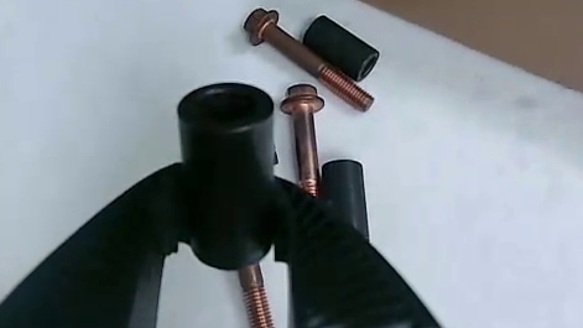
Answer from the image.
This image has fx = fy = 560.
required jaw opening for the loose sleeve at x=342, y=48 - 2 centimetres
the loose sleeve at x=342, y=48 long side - 4 centimetres
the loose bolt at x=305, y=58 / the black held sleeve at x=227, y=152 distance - 17 centimetres
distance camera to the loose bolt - 27 centimetres
